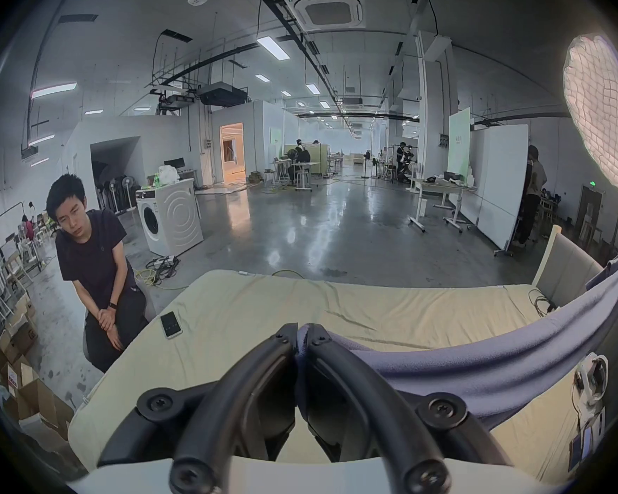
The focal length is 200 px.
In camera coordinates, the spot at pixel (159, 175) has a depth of 1.77 meters.
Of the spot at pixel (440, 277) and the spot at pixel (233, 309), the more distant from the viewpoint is the spot at pixel (440, 277).
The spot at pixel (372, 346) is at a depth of 0.59 meters.
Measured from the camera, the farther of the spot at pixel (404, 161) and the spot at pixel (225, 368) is the spot at pixel (404, 161).
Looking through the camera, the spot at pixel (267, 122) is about 5.95 meters away.
